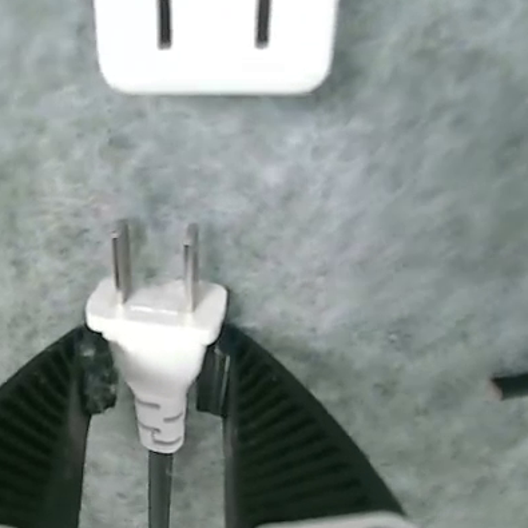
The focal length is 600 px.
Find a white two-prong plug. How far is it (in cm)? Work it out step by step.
Pixel: (154, 316)
Edges: (85, 309), (206, 349)
Apparent span = sqrt((206 - 85)**2 + (349 - 309)**2) = 127 px
Actual span ~ 2.3 cm
Depth = focal length * actual span / apparent span = 600 * 2.3 / 127 = 10.9 cm
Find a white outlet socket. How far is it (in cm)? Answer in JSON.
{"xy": [214, 4], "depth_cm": 7.4}
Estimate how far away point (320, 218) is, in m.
0.10
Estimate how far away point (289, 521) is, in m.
0.08
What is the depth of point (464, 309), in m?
0.11
